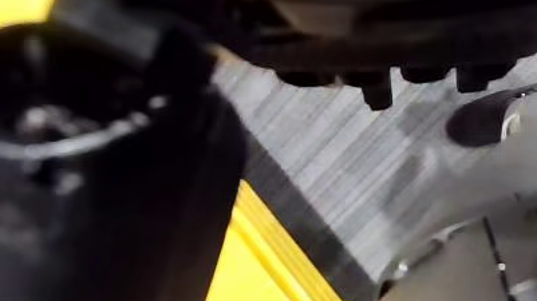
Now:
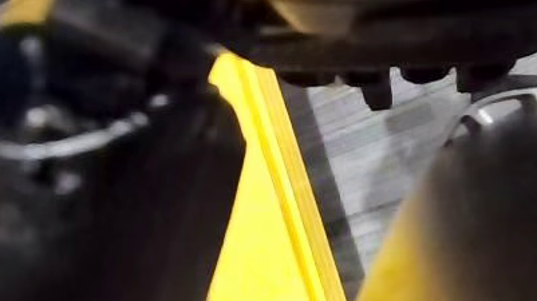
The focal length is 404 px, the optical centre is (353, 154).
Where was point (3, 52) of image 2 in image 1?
on the gripper
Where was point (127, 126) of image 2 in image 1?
on the gripper
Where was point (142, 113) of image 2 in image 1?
on the gripper
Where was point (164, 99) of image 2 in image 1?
on the gripper
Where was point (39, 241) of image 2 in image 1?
on the gripper
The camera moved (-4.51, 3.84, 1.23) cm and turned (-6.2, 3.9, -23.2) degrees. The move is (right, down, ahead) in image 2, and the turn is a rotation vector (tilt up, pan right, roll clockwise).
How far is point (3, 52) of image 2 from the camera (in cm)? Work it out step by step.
Same point in image 1: it moves with the camera, so can't triangulate
Estimated depth ≈ 4.2 cm
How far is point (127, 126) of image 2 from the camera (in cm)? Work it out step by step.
Same point in image 1: it moves with the camera, so can't triangulate
Estimated depth ≈ 4.8 cm
